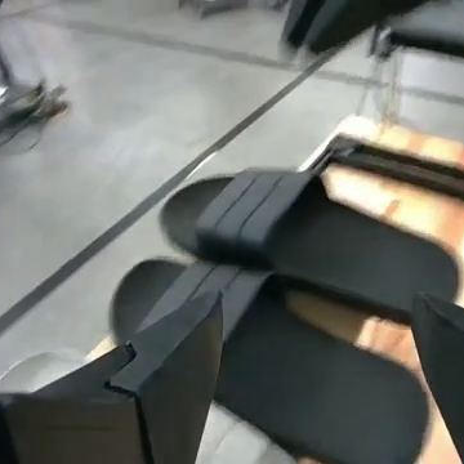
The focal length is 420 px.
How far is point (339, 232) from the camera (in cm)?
35.5
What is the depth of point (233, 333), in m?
0.296
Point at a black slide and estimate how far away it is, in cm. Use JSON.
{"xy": [255, 219], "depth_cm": 33.9}
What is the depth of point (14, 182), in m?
2.251
